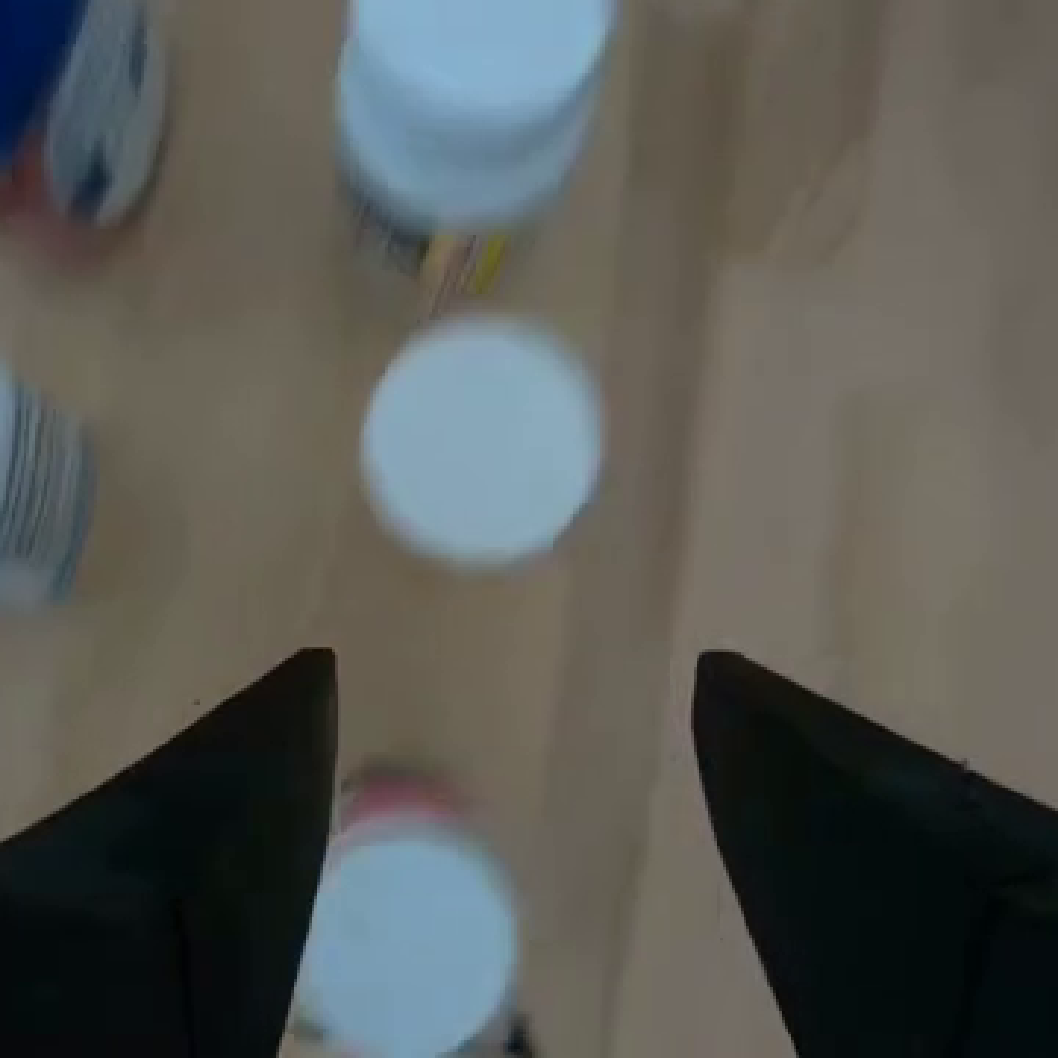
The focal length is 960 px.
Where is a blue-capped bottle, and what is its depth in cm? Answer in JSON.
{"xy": [7, 86], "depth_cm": 16.6}
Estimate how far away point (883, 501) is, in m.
0.30
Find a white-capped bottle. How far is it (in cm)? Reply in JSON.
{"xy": [465, 72], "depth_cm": 15.4}
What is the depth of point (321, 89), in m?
0.25
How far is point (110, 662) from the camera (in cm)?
23.5
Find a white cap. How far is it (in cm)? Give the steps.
Pixel: (483, 451)
Edge pixels: (481, 318), (481, 565)
Size in the image = 565 − 318 = 247 px
Real size ≈ 4.6 cm
Depth = focal length × real size ÷ size in the image = 960 × 4.6 ÷ 247 = 17.9 cm
